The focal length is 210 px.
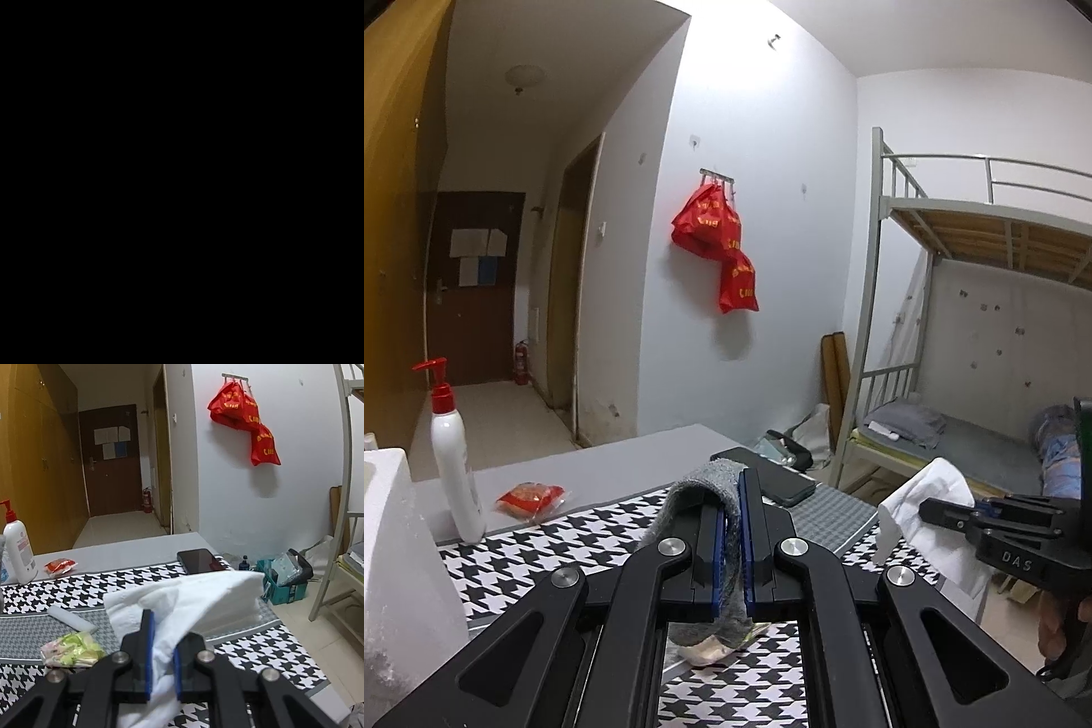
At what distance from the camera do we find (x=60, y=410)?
6.581 ft

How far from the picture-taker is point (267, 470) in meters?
1.40

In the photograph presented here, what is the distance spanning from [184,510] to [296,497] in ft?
3.16

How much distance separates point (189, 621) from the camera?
0.09 meters

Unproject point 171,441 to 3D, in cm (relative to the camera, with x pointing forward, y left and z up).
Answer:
(183.4, 7.4, 98.4)

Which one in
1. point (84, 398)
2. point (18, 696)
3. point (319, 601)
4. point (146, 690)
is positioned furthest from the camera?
point (84, 398)

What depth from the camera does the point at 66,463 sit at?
239.8cm

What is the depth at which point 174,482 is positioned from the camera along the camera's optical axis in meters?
1.95

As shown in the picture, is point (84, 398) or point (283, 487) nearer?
point (283, 487)

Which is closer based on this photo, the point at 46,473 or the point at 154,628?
the point at 154,628

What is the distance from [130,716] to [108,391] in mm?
4228

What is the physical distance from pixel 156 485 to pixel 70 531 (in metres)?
1.38

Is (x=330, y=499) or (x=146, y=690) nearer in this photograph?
(x=146, y=690)

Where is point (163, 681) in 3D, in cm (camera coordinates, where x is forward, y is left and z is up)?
(8.3, 0.7, -6.2)

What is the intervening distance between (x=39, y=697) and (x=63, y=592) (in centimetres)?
37.5

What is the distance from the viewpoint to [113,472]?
3.54 meters

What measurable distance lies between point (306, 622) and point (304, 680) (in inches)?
49.99

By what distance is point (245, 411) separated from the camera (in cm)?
108.6

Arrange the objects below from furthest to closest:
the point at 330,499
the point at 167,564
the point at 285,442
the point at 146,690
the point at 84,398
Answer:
the point at 84,398
the point at 330,499
the point at 285,442
the point at 167,564
the point at 146,690

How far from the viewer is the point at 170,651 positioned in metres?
0.09

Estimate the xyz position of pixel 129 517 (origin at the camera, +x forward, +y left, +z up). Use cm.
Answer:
(354.9, 89.2, 49.8)

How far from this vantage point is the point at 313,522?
1.69m

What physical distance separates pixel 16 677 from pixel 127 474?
12.538 ft
